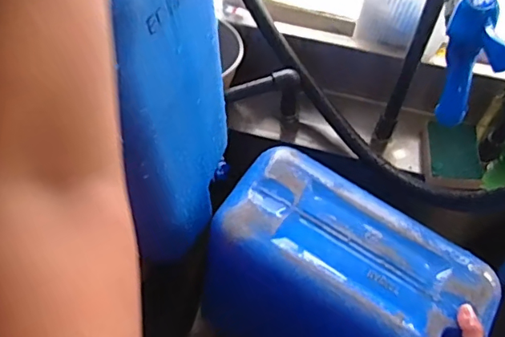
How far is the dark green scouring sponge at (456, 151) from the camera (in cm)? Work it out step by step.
Edge pixels: (462, 122), (462, 190)
Actual size ~ 9.8 cm
Apparent size = 190 - 122 = 68 px
Focal length ~ 490 px
Depth = focal length * actual size / apparent size = 490 * 9.8 / 68 = 70.6 cm
